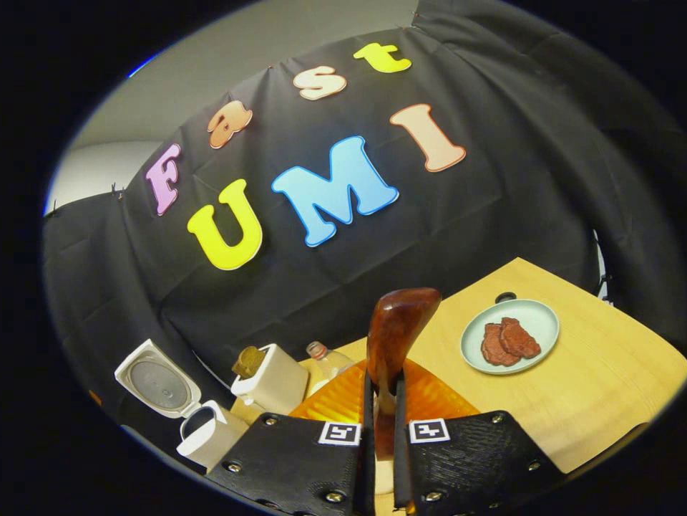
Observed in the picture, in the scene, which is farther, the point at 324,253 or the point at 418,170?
the point at 324,253

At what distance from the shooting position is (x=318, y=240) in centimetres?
79.9

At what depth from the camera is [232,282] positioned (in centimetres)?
87.3

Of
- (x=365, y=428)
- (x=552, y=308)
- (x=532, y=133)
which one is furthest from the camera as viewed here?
(x=532, y=133)

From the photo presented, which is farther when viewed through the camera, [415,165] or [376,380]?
[415,165]

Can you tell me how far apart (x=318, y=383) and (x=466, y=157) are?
0.939 metres

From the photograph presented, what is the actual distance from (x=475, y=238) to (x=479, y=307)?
12.04 inches

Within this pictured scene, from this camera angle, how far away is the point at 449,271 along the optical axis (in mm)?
728

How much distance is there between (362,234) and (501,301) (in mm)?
487

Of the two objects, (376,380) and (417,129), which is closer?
(376,380)

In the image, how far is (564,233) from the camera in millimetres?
544

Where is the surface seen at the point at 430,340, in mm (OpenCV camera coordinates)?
(204, 229, 500)

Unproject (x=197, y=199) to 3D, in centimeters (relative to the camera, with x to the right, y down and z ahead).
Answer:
(-64.5, -28.0, 82.1)

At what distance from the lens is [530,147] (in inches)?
21.05

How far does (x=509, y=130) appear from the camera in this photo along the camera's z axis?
1.797 feet

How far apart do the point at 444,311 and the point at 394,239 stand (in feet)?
1.021

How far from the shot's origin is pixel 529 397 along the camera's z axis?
0.663 ft

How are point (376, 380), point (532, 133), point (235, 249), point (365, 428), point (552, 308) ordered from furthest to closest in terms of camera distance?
point (235, 249) → point (532, 133) → point (552, 308) → point (376, 380) → point (365, 428)

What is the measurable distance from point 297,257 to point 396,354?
0.752 meters

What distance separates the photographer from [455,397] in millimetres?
81

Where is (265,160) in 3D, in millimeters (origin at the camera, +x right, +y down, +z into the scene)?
(-309, -414, 773)

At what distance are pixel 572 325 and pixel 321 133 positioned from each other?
957 mm

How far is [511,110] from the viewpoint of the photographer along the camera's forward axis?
0.501 metres
